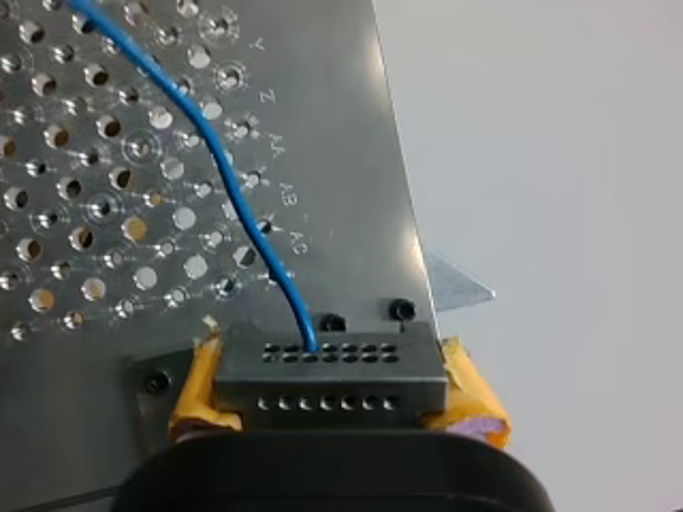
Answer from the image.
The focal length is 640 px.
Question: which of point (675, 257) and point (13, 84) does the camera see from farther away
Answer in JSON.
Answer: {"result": "point (675, 257)"}

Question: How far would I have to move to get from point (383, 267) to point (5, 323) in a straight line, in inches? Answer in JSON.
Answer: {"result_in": 5.9}

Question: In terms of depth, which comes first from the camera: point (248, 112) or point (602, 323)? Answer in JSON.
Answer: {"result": "point (248, 112)"}

